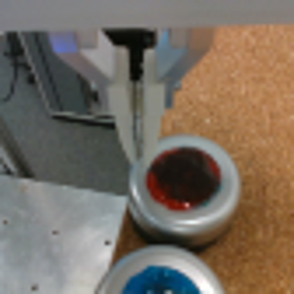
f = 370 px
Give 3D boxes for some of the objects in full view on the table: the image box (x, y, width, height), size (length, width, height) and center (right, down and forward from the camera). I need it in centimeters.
1. round silver metal container: [130, 136, 112, 109]; [6.3, 6.1, 4.0]; [2.2, 3.1, 22.7] cm

